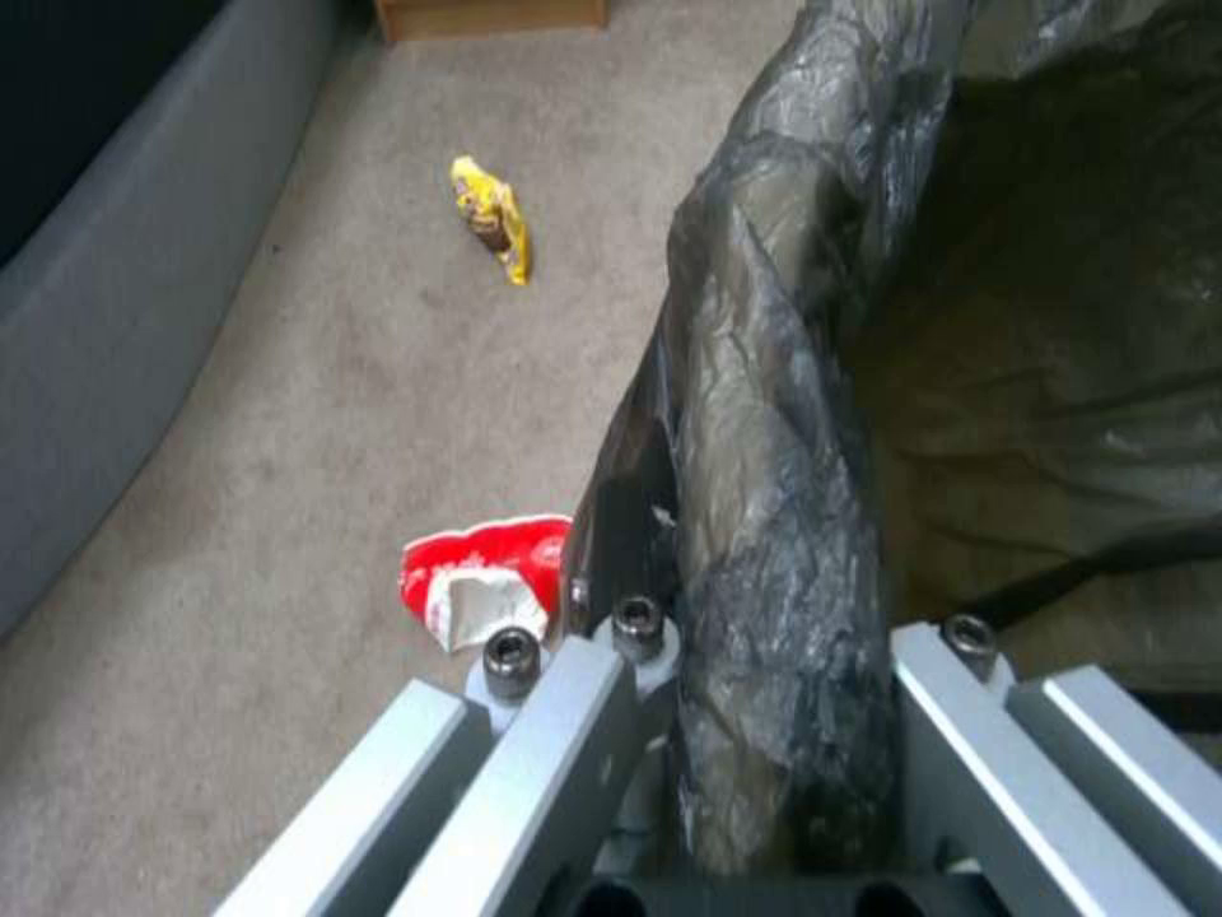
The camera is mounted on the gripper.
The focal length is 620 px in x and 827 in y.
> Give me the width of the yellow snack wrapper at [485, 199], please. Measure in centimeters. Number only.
6.0
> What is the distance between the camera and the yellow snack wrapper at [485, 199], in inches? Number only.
30.1
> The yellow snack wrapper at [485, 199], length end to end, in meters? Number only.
0.165
